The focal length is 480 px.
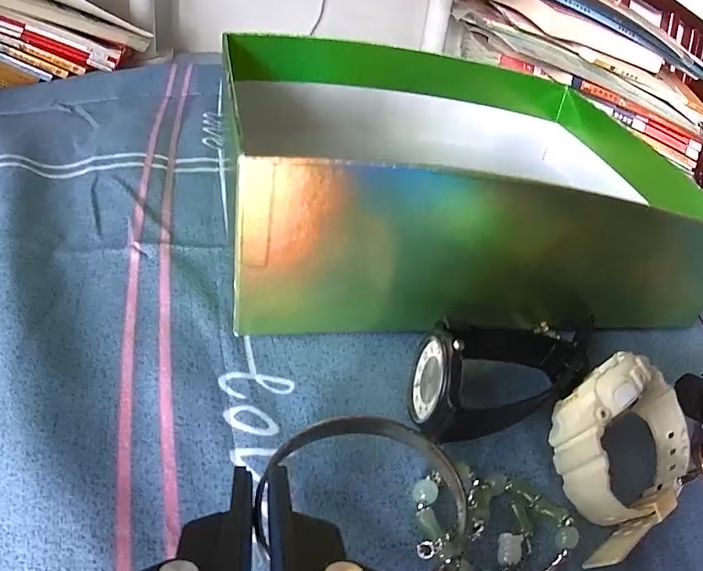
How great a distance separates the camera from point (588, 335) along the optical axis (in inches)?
8.39

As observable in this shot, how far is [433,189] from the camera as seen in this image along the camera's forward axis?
0.149m

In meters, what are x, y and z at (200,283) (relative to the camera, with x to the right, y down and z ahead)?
(-0.063, -0.002, 0.196)

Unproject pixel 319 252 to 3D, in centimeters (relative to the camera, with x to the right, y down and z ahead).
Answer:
(-1.0, -1.1, 15.6)

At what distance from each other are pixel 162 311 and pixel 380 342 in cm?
8.7

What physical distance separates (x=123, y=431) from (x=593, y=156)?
36.3 centimetres

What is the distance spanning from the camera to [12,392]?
13.5cm

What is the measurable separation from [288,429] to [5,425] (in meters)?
0.098

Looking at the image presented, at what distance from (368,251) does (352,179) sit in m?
0.029

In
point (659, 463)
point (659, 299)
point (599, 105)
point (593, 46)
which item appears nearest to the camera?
point (659, 463)

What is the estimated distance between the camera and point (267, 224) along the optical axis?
14.5cm

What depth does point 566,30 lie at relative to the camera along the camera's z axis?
376 mm

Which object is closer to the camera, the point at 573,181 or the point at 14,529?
the point at 14,529

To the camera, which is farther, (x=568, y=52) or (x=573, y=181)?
(x=568, y=52)

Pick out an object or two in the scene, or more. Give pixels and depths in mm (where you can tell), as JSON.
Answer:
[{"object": "pale green bead bracelet", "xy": [491, 522]}, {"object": "cream watch", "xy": [617, 438], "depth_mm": 175}, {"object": "thin silver bangle", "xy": [358, 427]}, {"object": "open green box", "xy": [453, 260], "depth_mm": 171}, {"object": "black watch", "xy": [434, 385], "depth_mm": 152}]

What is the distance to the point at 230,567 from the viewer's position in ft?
0.247

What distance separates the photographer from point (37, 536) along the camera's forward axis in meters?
0.101

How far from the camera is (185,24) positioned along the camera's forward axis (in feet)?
1.720
